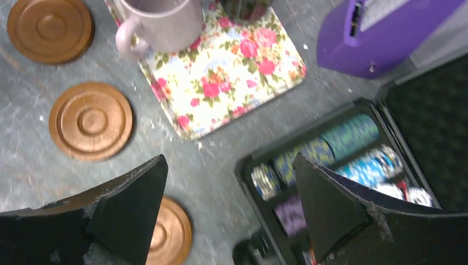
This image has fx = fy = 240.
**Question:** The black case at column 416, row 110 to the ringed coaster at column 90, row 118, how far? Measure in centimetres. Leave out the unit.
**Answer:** 44.0

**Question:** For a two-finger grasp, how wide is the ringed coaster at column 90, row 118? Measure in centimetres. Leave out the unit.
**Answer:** 10.9

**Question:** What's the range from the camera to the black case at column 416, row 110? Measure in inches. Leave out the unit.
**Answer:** 12.2

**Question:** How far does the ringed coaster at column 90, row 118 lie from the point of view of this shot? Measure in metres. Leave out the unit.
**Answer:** 0.328

